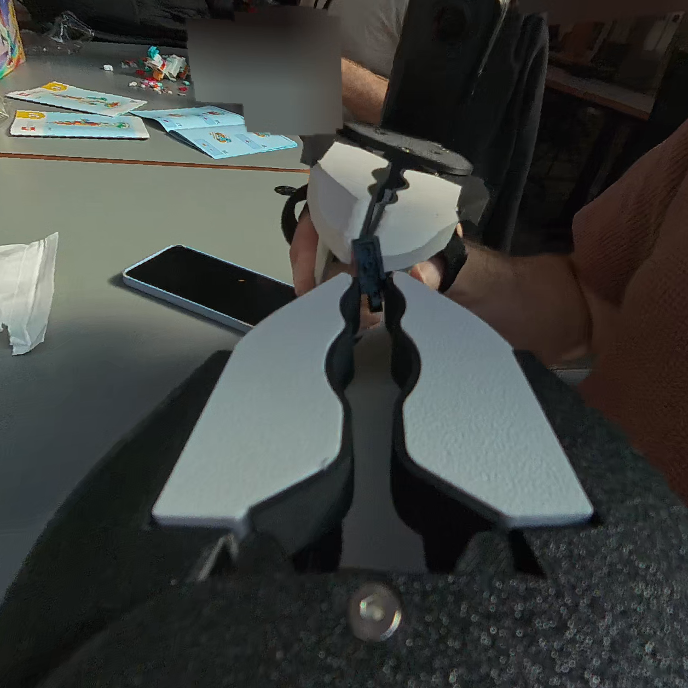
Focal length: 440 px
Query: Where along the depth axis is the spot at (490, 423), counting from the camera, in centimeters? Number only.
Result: 8
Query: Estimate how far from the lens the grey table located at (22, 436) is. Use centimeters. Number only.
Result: 29
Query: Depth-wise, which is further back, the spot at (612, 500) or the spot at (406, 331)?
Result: spot at (406, 331)
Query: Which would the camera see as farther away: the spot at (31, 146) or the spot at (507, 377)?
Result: spot at (31, 146)
